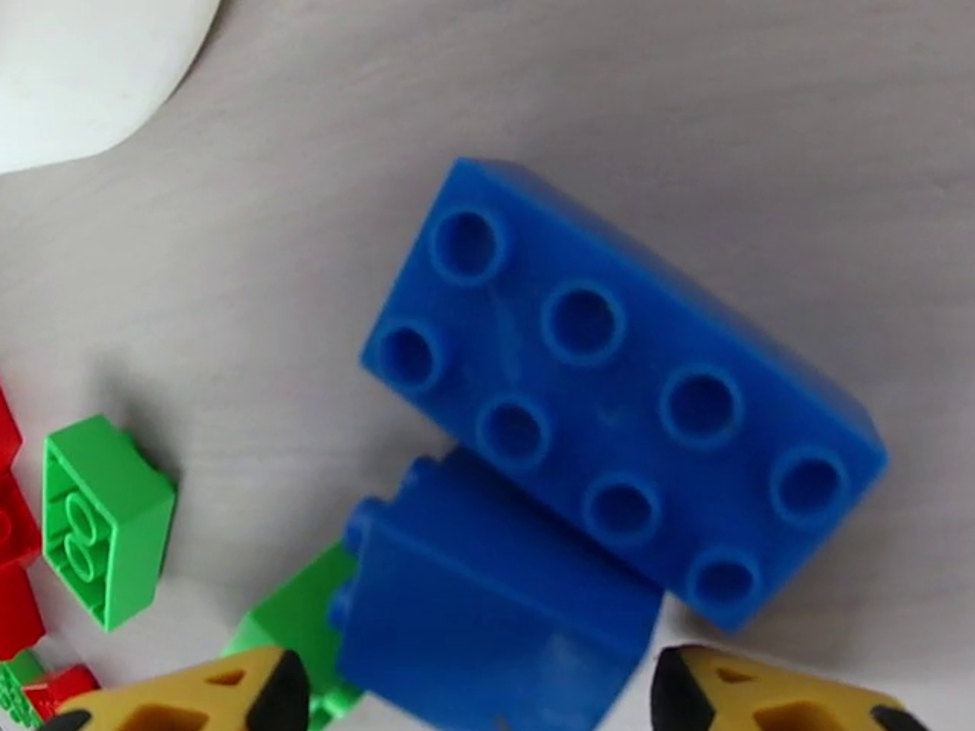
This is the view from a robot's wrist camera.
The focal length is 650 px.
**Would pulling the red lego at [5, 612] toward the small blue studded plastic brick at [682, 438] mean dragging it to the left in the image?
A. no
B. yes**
A

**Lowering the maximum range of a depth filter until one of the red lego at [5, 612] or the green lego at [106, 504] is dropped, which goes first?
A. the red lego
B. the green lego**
A

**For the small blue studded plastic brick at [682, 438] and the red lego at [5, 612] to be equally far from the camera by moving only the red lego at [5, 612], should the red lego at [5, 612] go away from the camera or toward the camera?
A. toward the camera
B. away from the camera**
A

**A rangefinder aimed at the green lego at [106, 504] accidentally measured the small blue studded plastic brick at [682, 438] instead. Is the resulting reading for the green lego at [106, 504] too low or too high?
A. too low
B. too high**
A

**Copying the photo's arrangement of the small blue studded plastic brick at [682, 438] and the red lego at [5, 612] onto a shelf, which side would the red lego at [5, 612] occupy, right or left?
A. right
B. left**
B

